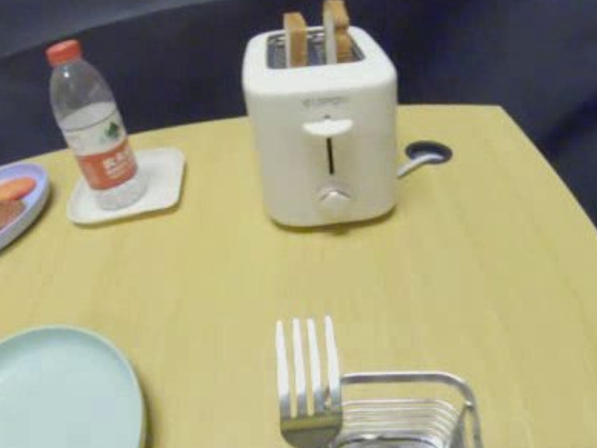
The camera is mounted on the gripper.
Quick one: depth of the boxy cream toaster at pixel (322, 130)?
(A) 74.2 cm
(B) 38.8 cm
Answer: B
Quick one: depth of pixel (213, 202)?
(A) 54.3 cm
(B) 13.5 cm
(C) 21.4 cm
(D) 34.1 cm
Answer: A
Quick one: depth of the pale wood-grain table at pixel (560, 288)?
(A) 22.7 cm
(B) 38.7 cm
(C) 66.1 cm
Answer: B
